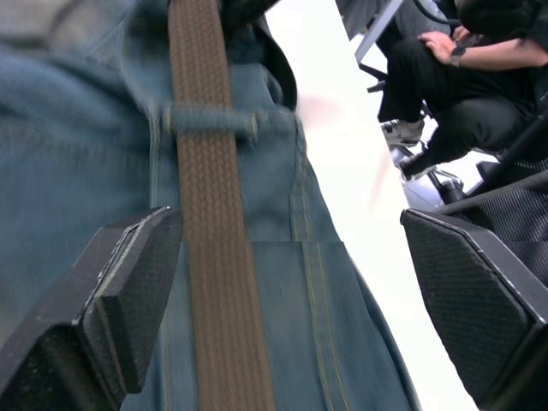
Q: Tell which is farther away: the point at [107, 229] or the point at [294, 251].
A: the point at [294, 251]
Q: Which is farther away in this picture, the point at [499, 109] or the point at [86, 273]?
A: the point at [499, 109]
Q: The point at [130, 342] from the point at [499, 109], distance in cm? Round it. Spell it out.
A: one hundred fourteen centimetres
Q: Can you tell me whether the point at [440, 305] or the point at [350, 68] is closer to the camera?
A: the point at [440, 305]
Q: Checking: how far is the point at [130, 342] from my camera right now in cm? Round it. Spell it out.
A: six centimetres
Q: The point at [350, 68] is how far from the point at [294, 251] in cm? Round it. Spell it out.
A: thirty-six centimetres
